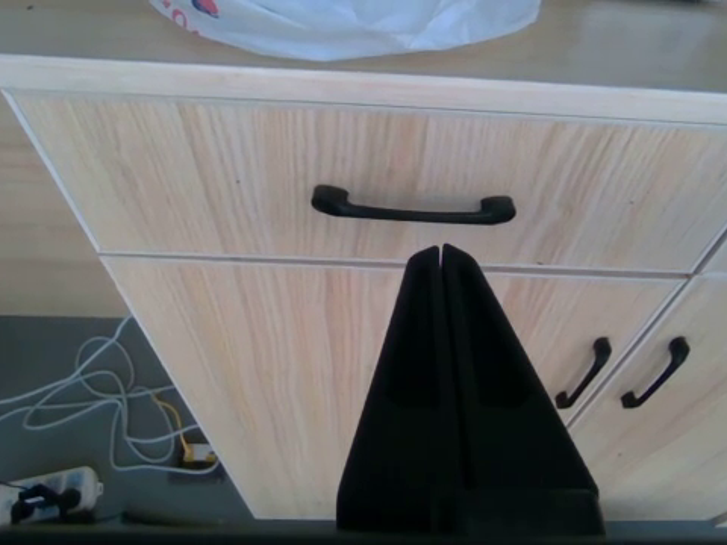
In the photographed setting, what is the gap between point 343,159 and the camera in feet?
0.866

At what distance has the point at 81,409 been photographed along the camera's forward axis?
1.136 m

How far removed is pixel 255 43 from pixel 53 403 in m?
1.158

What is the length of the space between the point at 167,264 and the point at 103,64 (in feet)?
0.416

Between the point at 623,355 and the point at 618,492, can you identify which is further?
the point at 618,492

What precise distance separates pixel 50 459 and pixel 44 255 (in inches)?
16.31

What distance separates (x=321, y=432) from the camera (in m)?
0.560

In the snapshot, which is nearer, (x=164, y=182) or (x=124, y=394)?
(x=164, y=182)

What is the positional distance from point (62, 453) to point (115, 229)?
0.982 meters

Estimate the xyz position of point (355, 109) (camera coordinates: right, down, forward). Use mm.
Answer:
(-2, -77, 243)

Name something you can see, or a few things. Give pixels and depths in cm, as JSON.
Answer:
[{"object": "bag", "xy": [346, 23], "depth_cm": 23.7}, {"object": "drawer", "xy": [194, 180], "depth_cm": 28.1}]

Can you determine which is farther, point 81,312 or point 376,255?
point 81,312

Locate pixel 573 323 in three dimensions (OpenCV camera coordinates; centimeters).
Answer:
(16.3, 4.0, 37.4)

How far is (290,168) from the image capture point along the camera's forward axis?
0.271 m

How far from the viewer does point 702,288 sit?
1.101 feet

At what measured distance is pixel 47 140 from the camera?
0.895ft

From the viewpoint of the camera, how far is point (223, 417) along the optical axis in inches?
20.93

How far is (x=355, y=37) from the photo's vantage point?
0.237m
